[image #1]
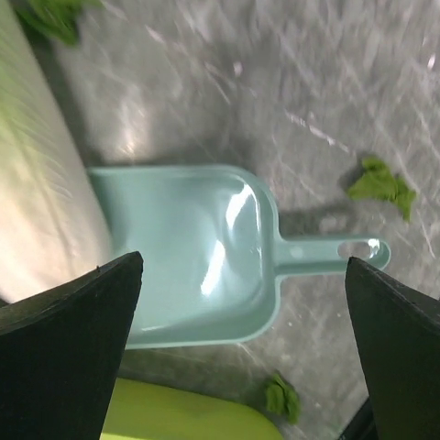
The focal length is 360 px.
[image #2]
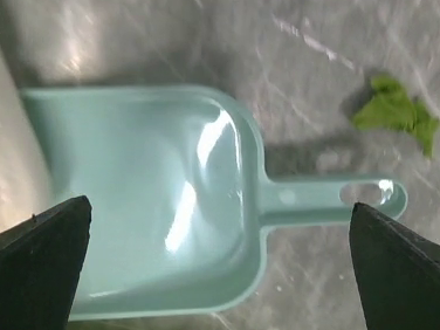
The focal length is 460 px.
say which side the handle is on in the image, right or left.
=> right
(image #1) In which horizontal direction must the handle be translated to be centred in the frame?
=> left
